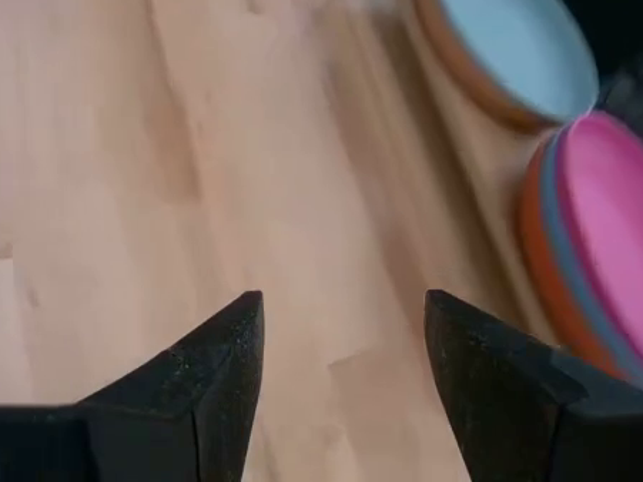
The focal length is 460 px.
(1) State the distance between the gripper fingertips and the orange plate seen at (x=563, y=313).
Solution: approx 21.5 centimeters
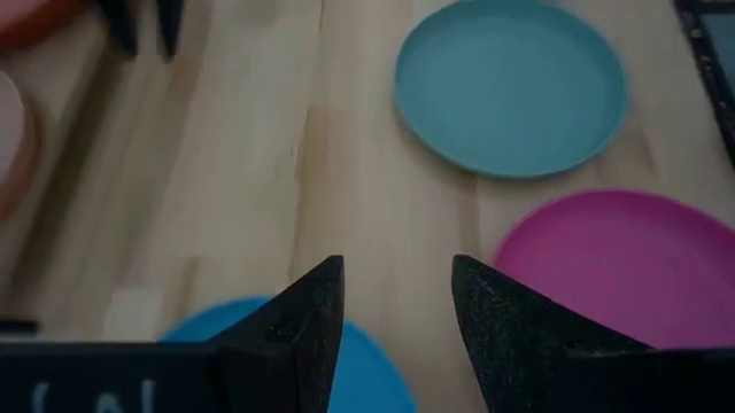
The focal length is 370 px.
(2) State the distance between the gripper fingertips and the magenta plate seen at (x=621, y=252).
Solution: approx 22.9 centimeters
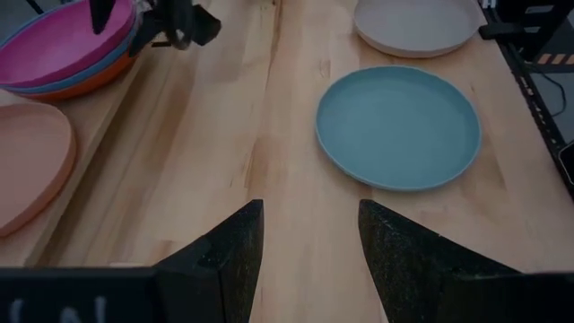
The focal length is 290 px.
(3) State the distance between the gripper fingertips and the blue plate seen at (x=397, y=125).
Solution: approx 29.4 centimeters
